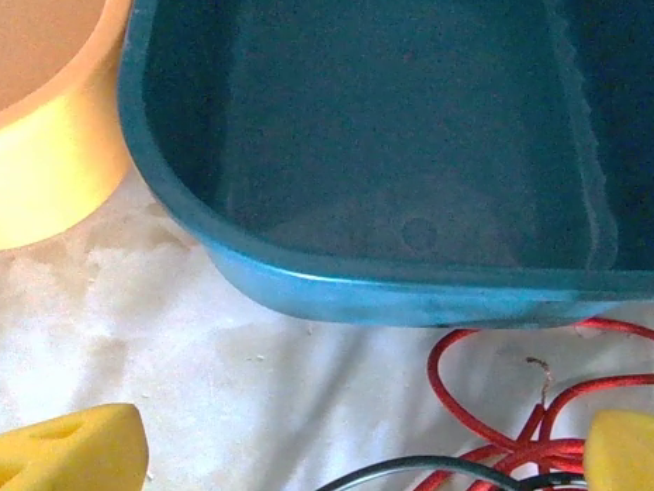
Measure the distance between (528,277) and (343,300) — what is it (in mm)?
43

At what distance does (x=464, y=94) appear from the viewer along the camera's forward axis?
210 millimetres

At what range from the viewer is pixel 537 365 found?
17.0 centimetres

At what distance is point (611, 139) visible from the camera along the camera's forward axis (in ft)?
0.640

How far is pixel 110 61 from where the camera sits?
5.07 inches

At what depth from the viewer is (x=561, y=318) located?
15.4 cm

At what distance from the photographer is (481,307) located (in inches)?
5.26

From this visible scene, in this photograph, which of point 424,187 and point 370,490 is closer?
point 370,490

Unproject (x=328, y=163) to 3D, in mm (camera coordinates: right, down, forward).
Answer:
(1, -28, 191)

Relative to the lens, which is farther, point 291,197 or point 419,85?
point 419,85

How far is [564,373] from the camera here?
0.556 feet

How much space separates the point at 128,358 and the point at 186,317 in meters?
0.019

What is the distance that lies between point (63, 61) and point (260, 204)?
9.1cm

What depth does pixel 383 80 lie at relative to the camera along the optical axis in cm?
20.9

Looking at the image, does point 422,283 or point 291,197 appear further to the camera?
point 291,197

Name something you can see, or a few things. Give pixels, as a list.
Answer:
- black cable (412, 463)

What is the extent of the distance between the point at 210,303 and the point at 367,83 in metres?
0.101

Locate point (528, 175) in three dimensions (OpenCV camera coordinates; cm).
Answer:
(7.3, -2.6, 19.7)
